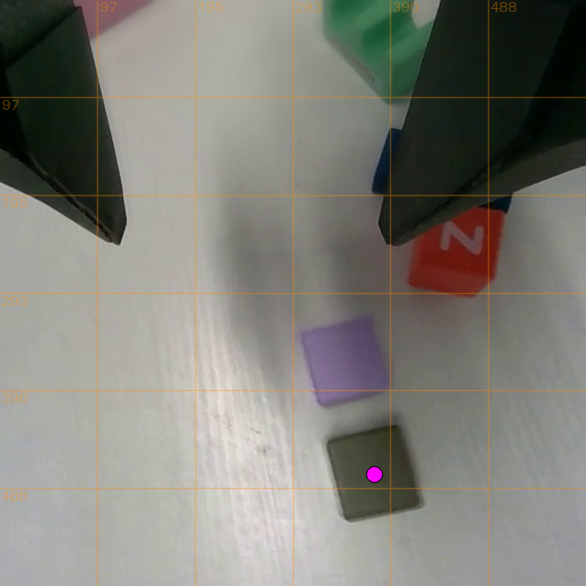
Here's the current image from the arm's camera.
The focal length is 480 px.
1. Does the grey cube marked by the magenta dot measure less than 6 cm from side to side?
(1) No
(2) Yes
2
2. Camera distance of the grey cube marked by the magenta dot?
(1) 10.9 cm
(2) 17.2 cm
2
